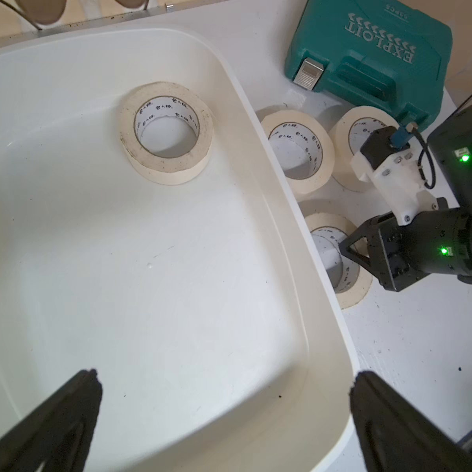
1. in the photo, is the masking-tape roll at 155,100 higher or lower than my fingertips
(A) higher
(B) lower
A
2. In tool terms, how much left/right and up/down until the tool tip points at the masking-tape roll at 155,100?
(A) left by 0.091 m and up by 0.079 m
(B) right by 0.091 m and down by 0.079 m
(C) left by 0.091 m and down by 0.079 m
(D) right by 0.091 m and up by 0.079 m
A
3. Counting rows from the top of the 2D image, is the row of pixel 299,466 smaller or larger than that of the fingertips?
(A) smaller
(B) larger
B
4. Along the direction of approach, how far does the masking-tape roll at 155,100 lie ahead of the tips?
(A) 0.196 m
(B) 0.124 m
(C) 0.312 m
C
